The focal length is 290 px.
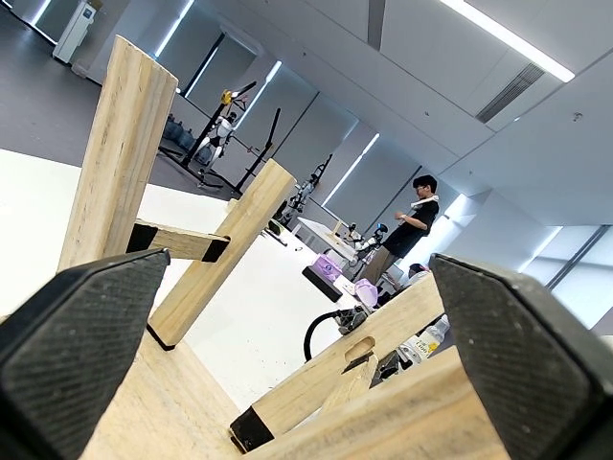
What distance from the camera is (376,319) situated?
0.887ft

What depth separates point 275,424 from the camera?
0.262 metres

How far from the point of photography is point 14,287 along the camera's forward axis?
0.255m

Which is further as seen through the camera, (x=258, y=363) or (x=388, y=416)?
(x=258, y=363)

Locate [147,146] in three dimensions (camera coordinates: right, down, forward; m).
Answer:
(-0.095, -0.058, 0.171)

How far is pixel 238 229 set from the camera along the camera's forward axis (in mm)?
292

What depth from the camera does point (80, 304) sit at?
58mm

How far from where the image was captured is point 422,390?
112 millimetres

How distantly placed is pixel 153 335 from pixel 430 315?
0.921 feet

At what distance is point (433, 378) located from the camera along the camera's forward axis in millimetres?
112

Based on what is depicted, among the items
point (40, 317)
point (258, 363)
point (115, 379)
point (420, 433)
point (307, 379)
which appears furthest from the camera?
point (258, 363)

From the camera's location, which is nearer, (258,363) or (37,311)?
(37,311)

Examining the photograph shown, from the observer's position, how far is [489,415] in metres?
0.065

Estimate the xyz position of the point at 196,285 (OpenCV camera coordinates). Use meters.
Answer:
(-0.115, 0.041, 0.299)

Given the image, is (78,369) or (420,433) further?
(420,433)

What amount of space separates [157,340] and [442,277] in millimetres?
309

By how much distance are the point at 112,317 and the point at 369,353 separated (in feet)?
0.760

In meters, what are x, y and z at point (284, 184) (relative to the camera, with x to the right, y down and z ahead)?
(-0.023, -0.060, 0.285)

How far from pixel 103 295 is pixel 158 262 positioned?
0.089 ft

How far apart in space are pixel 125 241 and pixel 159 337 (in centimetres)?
17.7

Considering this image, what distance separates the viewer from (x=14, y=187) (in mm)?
361

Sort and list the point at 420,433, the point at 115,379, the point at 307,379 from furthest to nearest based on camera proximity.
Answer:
1. the point at 307,379
2. the point at 420,433
3. the point at 115,379

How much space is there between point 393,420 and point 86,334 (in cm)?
11.0
